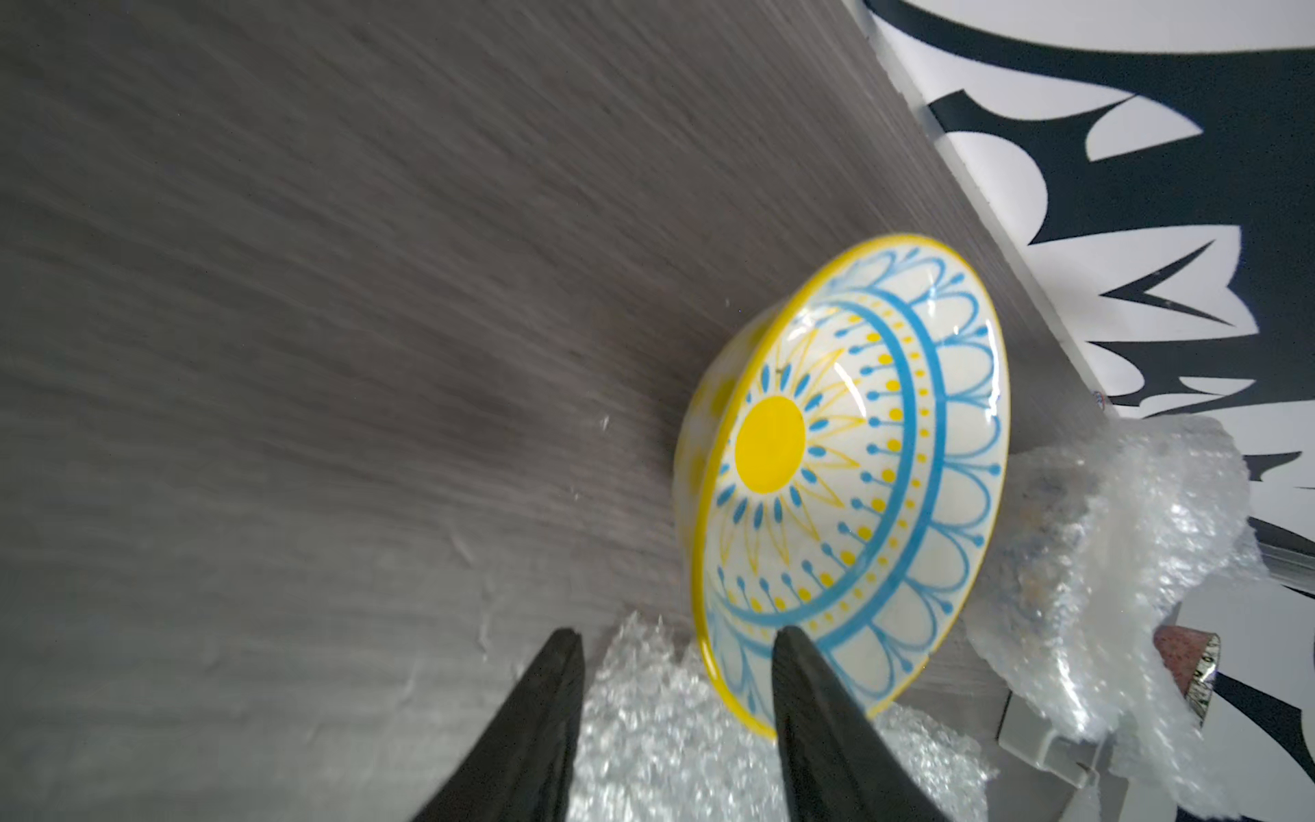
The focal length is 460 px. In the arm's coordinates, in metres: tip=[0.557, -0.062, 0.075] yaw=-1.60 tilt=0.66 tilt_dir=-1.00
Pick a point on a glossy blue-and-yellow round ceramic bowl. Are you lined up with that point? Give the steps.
Glossy blue-and-yellow round ceramic bowl: at (855, 457)
Going straight down, the gripper lands at: (580, 569)
Gap right in the picture: about 0.092 m
Gap up in the picture: about 0.023 m
Picture right, in the arm's axes = (cos(yaw), sin(yaw)) = (cos(-1.60), sin(-1.60)) = (-0.029, -1.000)
Picture up, in the arm's axes = (-sin(yaw), cos(yaw)) = (1.000, -0.029)
Move = gap right * picture right + gap up * picture up = 0.092 * (-0.029, -1.000) + 0.023 * (1.000, -0.029) = (0.020, -0.093) m
Goal = tip + move = (0.557, -0.062) + (0.020, -0.093) = (0.577, -0.155) m
Distance to move = sqrt(0.020^2 + (-0.093)^2) = 0.095 m
Lined up (within 0.02 m)? 0.095 >= 0.02, so no
